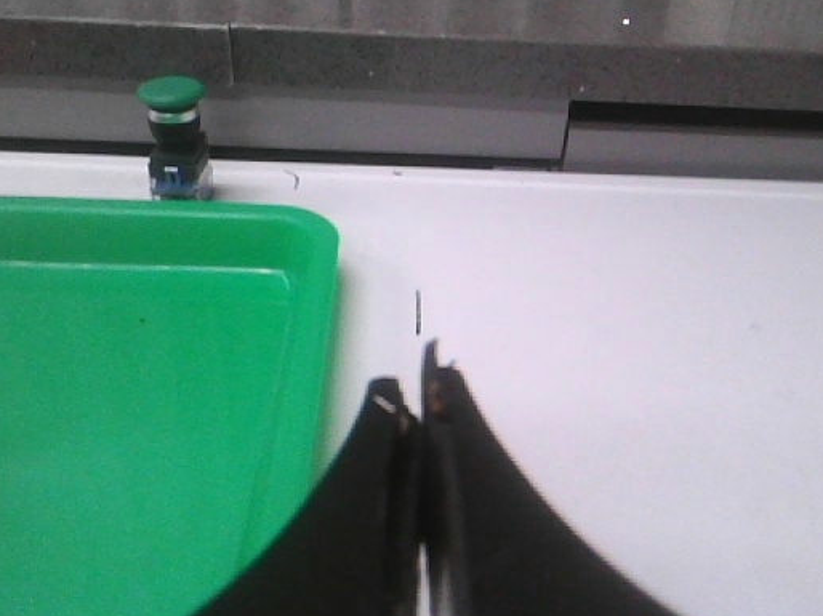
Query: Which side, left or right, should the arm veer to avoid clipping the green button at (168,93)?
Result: right
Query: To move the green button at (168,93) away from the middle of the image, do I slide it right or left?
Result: left
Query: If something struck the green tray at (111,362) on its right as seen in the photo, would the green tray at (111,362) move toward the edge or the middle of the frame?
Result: the edge
